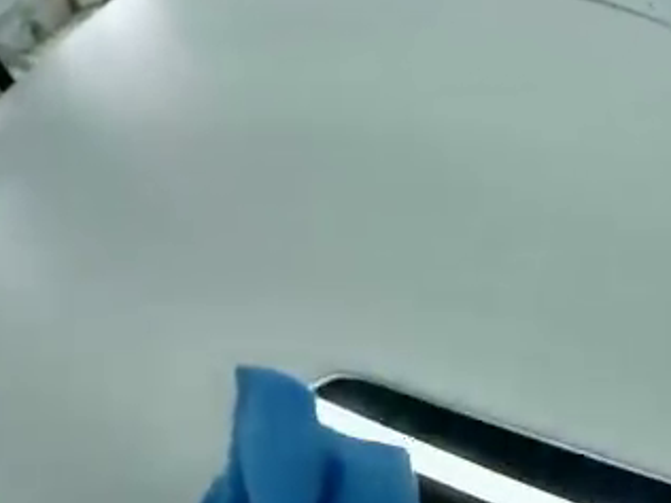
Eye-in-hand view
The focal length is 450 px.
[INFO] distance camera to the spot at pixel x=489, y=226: 18 centimetres
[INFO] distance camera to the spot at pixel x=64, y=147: 29 centimetres
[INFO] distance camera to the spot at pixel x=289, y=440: 11 centimetres
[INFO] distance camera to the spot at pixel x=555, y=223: 17 centimetres
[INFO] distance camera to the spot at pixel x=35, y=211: 25 centimetres
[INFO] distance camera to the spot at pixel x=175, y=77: 31 centimetres
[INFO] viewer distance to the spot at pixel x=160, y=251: 20 centimetres
